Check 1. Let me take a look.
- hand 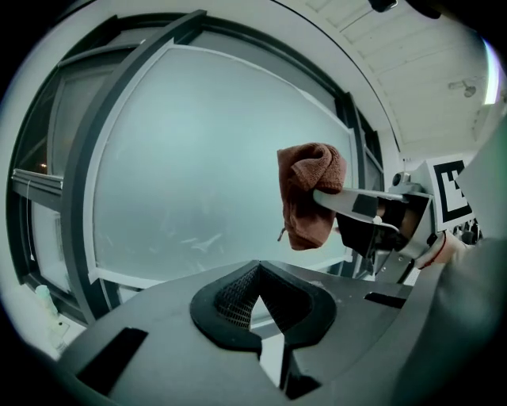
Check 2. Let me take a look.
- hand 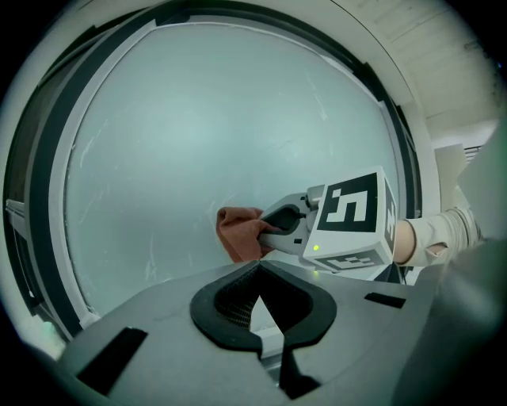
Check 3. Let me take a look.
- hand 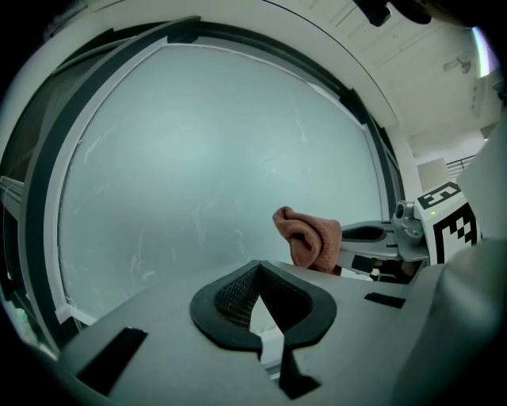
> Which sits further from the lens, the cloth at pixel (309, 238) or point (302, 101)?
Point (302, 101), by depth.
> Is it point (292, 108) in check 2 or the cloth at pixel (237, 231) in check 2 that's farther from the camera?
Point (292, 108) in check 2 is farther.
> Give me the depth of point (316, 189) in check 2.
Around 128 mm.
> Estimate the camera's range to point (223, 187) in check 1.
Looks like 454 mm.
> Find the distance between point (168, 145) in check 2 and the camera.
The camera is 193 mm from point (168, 145) in check 2.
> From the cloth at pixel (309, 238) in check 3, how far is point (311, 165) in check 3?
They're about 359 mm apart.
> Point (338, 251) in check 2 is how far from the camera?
The depth is 74 mm.
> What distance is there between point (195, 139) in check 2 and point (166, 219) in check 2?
Straight line: 163 mm.
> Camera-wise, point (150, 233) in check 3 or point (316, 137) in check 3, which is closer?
Going with point (150, 233) in check 3.
